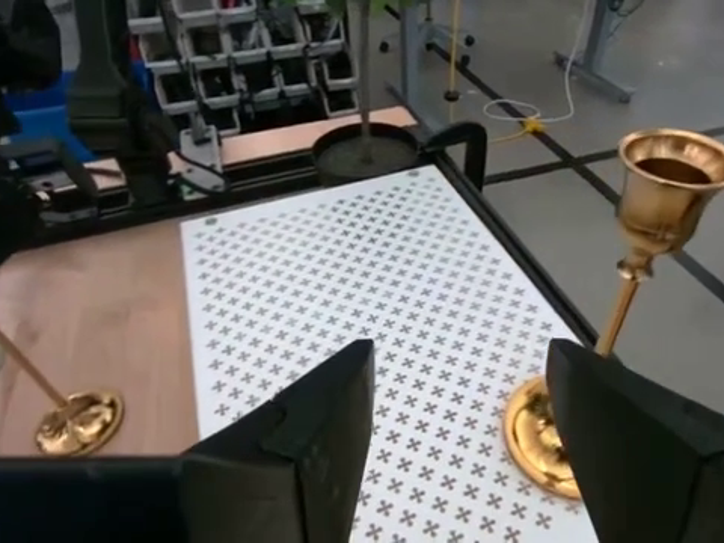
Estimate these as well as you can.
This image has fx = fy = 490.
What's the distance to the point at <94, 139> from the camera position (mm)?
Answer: About 558 mm from the camera.
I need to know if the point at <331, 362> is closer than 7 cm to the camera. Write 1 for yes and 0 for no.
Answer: 0
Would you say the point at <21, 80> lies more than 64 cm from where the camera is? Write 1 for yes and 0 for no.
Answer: 0
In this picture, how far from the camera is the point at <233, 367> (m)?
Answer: Around 0.287 m.
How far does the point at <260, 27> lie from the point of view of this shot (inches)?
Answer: That's 78.9 in.
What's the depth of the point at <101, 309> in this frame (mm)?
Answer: Somewhere near 528 mm.
